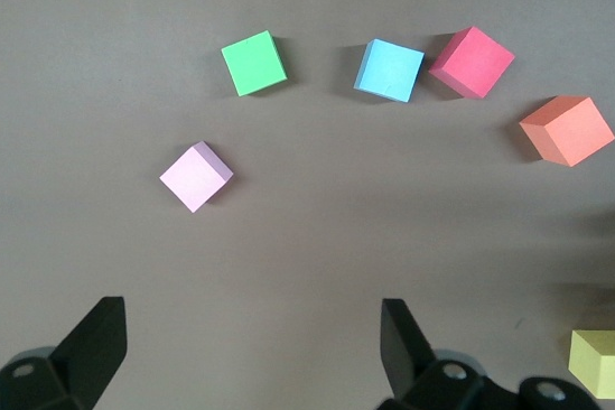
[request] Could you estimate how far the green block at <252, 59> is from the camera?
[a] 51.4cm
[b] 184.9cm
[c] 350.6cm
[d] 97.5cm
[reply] [a] 51.4cm
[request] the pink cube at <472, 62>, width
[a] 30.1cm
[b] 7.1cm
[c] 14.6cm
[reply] [b] 7.1cm
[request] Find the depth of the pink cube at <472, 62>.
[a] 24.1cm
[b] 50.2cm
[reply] [b] 50.2cm
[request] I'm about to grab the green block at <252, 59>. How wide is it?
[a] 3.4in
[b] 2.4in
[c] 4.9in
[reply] [b] 2.4in
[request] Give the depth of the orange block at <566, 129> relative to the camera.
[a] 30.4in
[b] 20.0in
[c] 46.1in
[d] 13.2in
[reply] [b] 20.0in
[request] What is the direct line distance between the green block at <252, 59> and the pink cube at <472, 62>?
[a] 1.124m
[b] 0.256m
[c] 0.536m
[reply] [b] 0.256m
